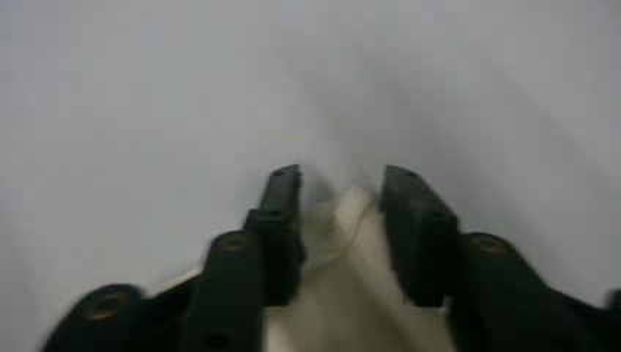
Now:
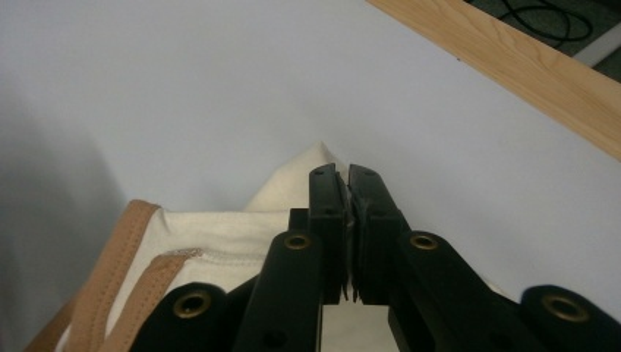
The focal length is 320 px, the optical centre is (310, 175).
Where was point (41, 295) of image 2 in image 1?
out of view
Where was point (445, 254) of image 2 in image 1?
on the gripper
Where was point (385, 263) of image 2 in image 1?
on the gripper
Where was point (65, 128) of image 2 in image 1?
out of view
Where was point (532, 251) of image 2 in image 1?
out of view
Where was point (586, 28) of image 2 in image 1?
out of view
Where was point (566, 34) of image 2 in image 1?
out of view
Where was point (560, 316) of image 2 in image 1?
on the gripper
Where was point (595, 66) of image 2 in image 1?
out of view
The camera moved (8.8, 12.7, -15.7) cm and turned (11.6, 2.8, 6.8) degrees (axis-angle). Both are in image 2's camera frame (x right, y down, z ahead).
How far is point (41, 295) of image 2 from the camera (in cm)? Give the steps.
Same point in image 1: out of view, so can't triangulate
Depth ≈ 17.1 cm
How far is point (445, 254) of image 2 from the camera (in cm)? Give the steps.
Same point in image 1: it moves with the camera, so can't triangulate
Depth ≈ 6.9 cm
